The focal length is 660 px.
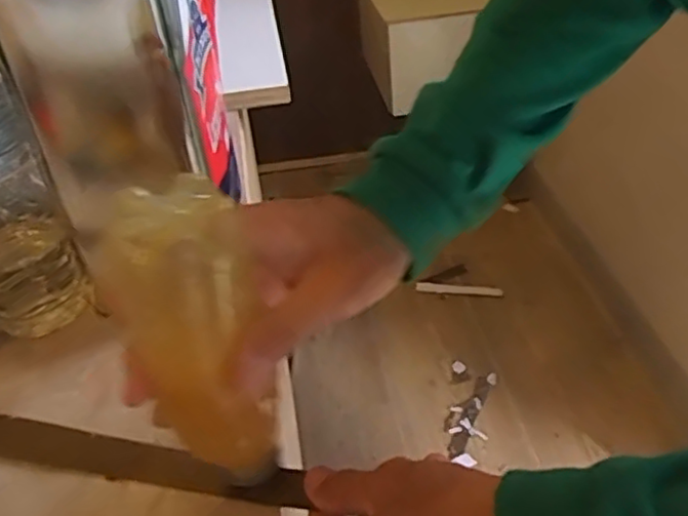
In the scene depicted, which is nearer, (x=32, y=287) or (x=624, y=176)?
(x=32, y=287)

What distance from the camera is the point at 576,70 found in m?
0.353

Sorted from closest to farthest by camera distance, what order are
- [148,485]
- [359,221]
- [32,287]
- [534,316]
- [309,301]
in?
[309,301], [359,221], [148,485], [32,287], [534,316]

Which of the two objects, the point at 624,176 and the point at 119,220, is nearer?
the point at 119,220

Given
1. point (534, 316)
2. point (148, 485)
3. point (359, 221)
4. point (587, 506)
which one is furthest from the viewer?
point (534, 316)

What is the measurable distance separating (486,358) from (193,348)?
3.444 ft

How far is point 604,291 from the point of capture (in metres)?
1.286

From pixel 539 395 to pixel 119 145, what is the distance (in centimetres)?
88.0

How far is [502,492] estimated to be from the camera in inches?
9.90

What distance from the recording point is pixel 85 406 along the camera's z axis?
41.4 cm

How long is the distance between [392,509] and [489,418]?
0.923 meters

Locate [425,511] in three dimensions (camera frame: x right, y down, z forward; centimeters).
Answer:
(3.3, 10.0, 26.6)

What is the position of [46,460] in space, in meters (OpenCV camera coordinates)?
(-0.164, 0.112, 0.381)

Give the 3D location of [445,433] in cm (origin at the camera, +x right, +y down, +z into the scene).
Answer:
(17.7, 30.2, 115.0)

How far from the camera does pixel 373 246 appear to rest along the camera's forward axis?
0.316 metres

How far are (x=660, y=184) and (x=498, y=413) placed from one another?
492mm

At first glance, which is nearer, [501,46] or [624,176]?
[501,46]

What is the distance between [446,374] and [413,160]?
3.093ft

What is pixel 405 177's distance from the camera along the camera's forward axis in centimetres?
33.7

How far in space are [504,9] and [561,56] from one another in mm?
42

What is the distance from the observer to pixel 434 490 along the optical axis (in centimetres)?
27.2

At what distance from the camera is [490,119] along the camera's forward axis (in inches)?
13.43

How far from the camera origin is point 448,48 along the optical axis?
1.382 m
